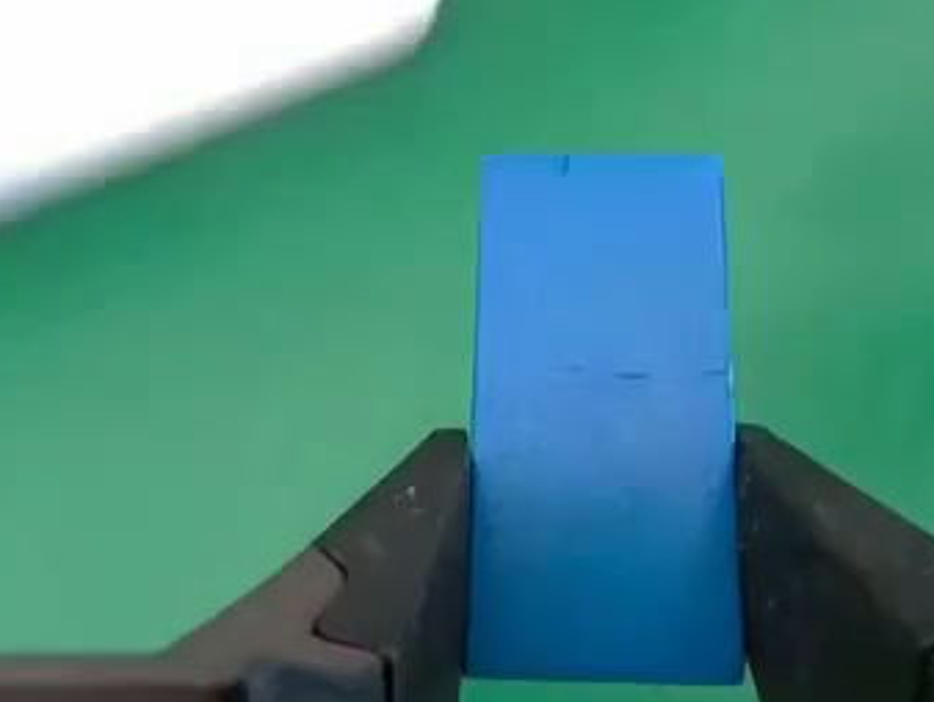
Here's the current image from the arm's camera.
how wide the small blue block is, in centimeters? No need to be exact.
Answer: Roughly 3 centimetres.
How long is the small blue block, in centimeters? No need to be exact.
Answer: It measures roughly 6 centimetres.
